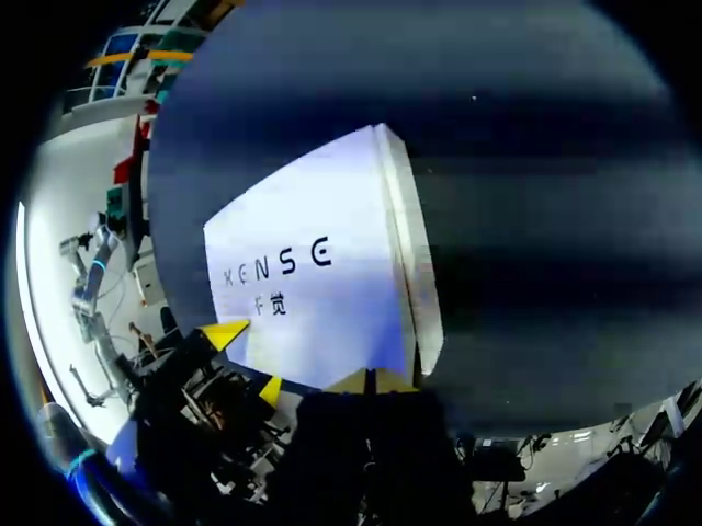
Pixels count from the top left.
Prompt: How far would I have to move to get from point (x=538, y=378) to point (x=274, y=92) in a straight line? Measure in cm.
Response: I get 34.3 cm.

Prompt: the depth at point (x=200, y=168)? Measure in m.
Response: Somewhere near 0.232 m.

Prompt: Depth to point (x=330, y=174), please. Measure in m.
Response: Looks like 0.105 m.

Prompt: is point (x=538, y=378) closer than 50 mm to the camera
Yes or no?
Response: No

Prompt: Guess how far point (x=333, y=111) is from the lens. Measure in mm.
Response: Roughly 139 mm from the viewpoint.

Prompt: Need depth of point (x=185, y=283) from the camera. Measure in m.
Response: About 0.350 m from the camera.

